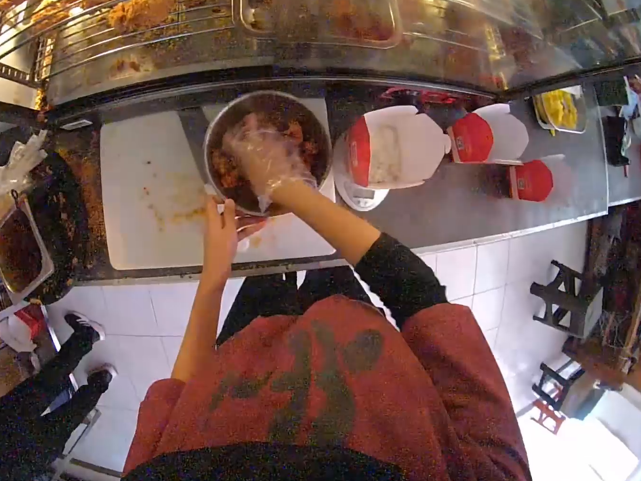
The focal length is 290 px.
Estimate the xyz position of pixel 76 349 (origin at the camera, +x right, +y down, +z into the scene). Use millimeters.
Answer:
(-1344, 664, 1143)

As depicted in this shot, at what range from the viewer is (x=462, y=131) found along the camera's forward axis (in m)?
0.486

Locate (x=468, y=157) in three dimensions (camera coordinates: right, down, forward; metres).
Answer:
(0.295, -0.154, 0.504)

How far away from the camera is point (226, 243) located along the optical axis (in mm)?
385

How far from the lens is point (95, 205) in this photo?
437 millimetres

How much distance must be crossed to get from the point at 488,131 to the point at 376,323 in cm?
40.6

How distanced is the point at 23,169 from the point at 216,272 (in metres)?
0.477

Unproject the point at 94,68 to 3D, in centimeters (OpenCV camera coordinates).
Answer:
(-34.4, -27.3, 29.5)

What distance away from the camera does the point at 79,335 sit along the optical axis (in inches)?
45.59

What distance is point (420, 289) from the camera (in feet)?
1.010

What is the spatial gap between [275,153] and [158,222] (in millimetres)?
261

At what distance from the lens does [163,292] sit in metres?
1.344

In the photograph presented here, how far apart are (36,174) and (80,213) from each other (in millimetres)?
138

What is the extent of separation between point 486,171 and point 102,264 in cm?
85.2

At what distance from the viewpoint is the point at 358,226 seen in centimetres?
34.9

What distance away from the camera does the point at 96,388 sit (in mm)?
1191

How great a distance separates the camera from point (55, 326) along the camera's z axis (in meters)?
1.086
